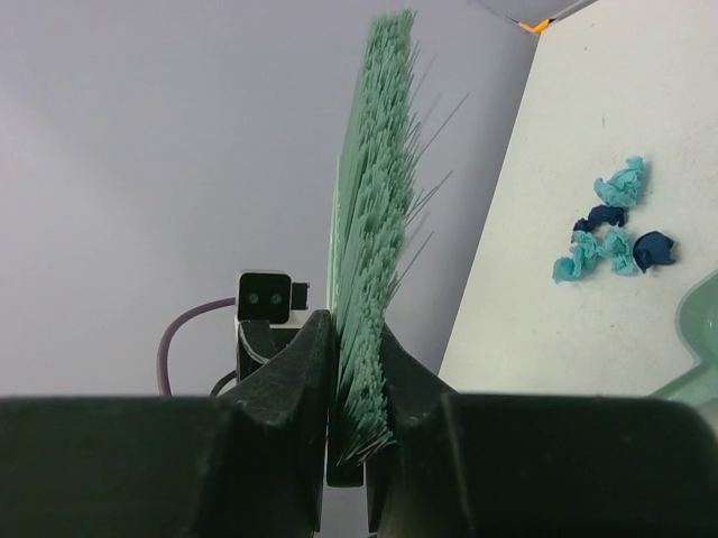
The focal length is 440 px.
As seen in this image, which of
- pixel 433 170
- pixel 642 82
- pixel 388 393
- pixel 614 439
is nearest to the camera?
pixel 614 439

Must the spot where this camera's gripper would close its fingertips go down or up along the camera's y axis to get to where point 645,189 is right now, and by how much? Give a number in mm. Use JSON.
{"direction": "up", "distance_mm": 101}

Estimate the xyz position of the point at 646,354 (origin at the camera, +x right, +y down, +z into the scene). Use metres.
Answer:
(0.275, 0.083, 0.414)

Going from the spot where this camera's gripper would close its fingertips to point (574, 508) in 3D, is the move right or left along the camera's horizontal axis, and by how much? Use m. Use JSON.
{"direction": "right", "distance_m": 0.018}

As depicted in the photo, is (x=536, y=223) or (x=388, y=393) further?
(x=536, y=223)

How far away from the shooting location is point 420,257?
2.491 feet

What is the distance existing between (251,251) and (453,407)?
2.184ft

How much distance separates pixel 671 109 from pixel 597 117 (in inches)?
4.04

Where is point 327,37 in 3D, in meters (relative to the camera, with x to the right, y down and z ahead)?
(-0.045, -0.350, 0.668)

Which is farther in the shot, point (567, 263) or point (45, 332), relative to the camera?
point (45, 332)

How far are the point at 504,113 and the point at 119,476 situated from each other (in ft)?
2.75

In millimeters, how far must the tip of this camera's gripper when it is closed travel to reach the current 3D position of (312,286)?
567

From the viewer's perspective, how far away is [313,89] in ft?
2.21

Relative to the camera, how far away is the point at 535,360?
546 millimetres

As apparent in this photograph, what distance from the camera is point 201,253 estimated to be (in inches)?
25.90

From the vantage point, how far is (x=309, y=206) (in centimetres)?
69.4

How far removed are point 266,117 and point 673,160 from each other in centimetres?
51.8

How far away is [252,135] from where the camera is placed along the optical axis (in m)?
0.66

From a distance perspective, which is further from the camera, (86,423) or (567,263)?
(567,263)

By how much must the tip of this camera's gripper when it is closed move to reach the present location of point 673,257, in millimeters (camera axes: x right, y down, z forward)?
(304, -28, 265)

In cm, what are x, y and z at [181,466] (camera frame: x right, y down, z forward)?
(-1.3, 1.4, 3.1)

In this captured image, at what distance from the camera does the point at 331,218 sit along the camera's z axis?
707 mm

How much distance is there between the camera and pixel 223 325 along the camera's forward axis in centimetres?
68.6

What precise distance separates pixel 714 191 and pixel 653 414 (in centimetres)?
47.7

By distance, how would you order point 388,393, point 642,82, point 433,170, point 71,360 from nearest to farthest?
point 388,393, point 642,82, point 71,360, point 433,170

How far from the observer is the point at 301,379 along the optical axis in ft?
0.29

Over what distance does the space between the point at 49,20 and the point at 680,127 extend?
0.76 meters
